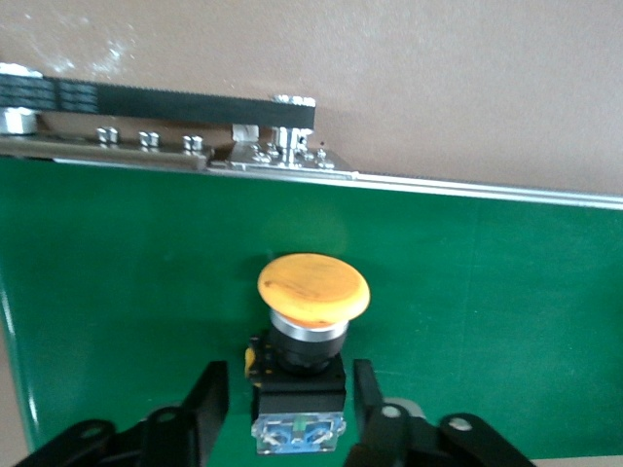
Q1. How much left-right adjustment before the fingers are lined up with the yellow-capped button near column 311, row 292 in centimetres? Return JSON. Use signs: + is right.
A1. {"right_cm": 1}

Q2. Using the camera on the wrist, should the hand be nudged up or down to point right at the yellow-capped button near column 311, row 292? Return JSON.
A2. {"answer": "up"}

